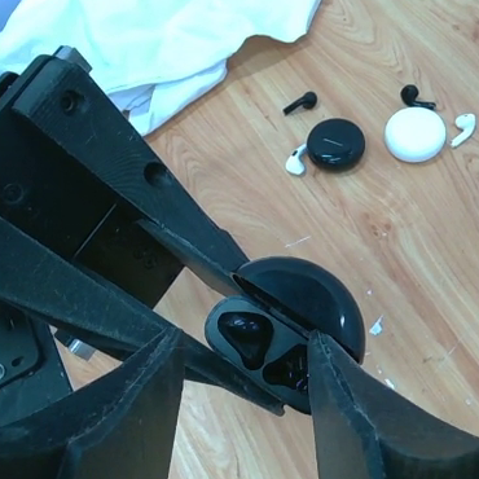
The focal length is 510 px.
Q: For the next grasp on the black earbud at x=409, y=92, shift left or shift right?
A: right
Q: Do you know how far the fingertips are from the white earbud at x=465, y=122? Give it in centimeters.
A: 35.8 cm
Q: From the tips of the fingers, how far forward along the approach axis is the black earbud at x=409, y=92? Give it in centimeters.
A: 32.3 cm
